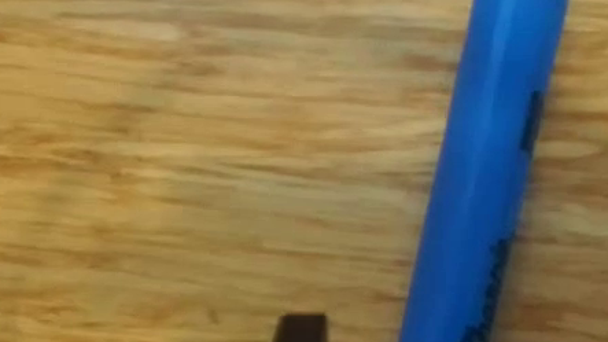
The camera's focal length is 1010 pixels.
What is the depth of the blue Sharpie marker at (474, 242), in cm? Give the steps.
Physical size ≈ 1.6 cm
Opposite edges: (422, 231), (509, 250)
Size in pixels = √((509 - 422)² + (250 - 231)²) = 89 px
Distance = focal length × physical size / size in pixels = 1010 × 1.6 / 89 = 18.2 cm
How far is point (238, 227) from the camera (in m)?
0.207
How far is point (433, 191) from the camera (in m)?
0.191
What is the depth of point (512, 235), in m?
0.190
